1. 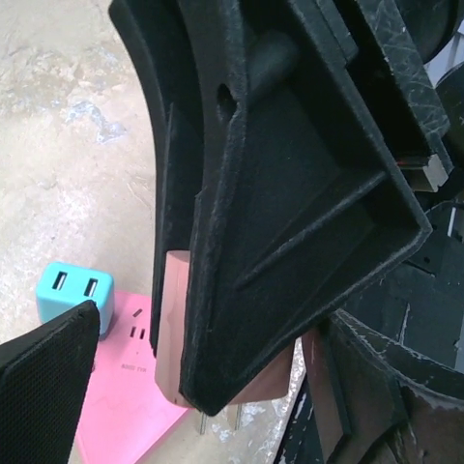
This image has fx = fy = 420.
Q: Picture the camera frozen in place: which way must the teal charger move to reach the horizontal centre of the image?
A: right
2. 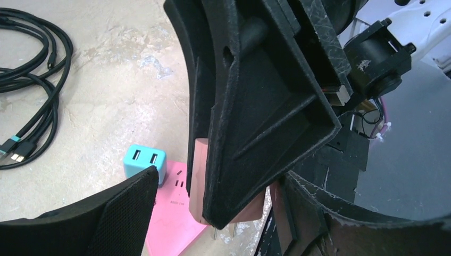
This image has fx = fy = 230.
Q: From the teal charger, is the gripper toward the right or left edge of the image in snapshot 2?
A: right
